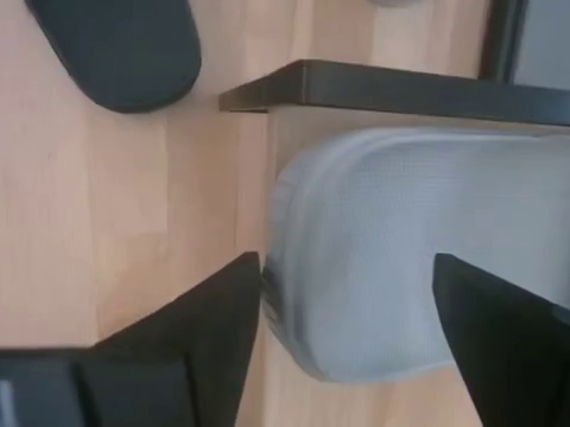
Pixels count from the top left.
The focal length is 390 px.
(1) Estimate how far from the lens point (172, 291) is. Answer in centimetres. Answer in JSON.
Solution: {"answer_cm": 28.2}
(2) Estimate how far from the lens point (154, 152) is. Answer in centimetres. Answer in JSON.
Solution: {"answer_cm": 25.5}
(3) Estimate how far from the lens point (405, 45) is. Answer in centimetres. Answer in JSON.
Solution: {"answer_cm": 28.4}
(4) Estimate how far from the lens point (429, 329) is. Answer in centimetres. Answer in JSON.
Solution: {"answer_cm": 13.6}
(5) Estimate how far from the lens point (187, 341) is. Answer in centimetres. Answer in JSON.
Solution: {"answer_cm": 6.7}
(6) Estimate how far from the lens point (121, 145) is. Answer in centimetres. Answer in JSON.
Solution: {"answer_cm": 24.8}
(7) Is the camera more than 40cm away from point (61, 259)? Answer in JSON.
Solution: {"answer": false}
